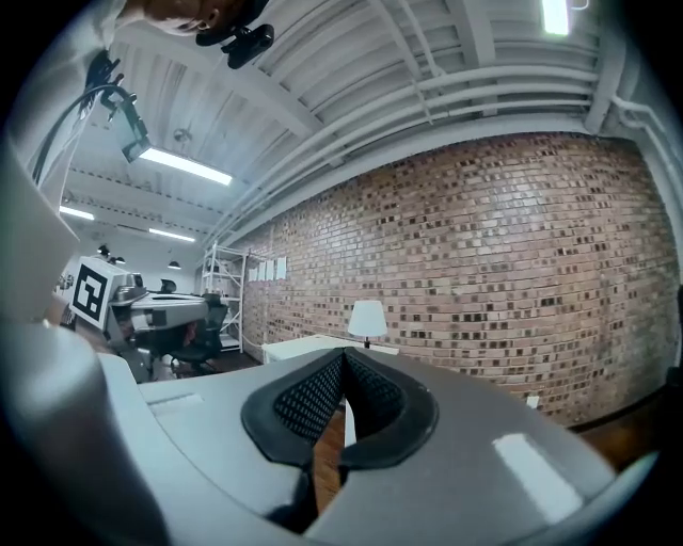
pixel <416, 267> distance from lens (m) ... 1.10
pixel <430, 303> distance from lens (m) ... 1.01
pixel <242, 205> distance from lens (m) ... 2.58
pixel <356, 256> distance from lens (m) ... 1.41
